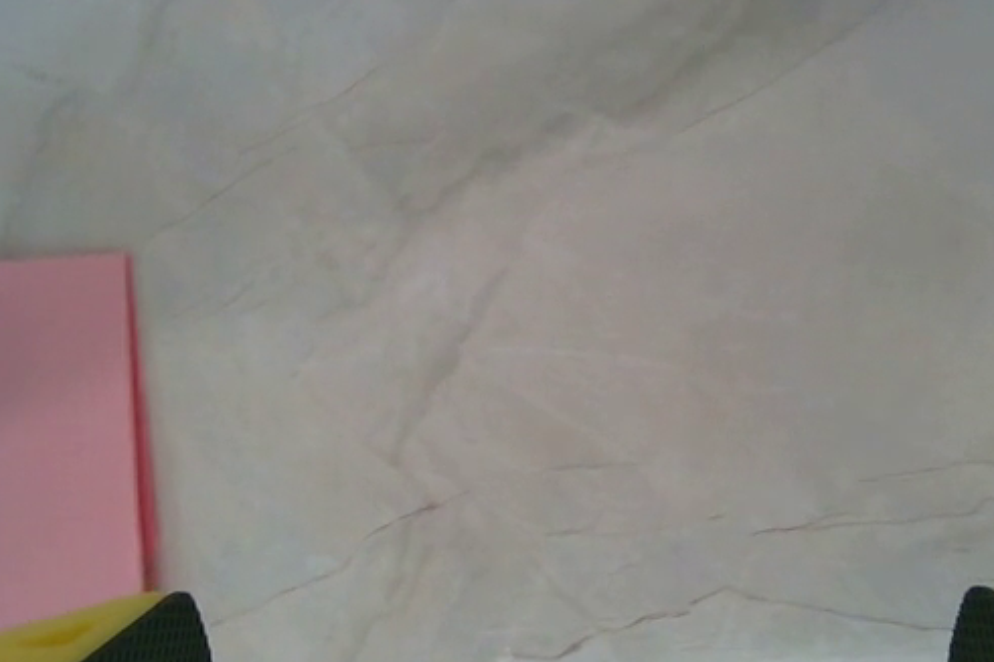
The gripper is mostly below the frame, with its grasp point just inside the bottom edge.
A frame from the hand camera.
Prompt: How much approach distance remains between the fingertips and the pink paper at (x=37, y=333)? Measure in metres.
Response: 0.182 metres.

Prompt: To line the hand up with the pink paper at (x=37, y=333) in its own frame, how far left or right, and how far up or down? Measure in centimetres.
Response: 19.0 centimetres to the left, 5.2 centimetres down.

